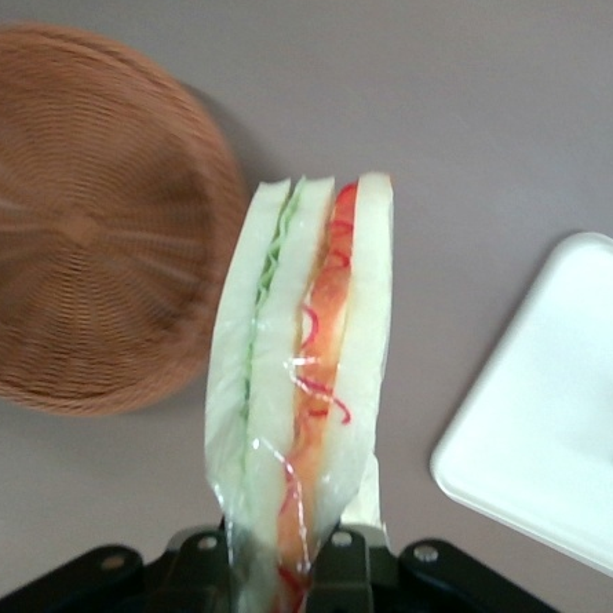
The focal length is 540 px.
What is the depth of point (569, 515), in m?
0.49
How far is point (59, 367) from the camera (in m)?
0.45
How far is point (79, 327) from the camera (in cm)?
45.7
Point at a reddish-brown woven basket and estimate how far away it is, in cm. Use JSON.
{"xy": [83, 199], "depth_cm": 43.6}
